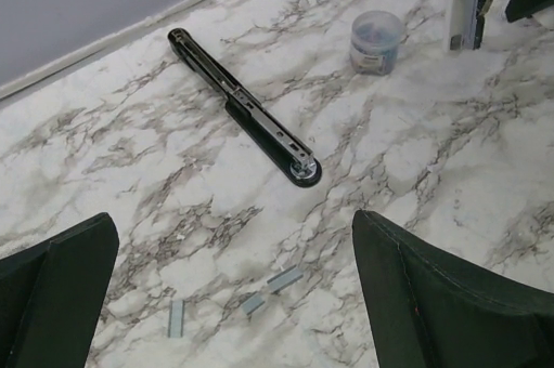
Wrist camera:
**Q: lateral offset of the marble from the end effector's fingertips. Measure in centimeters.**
Right: 24.4 cm.

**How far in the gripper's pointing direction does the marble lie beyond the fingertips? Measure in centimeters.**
23.7 cm.

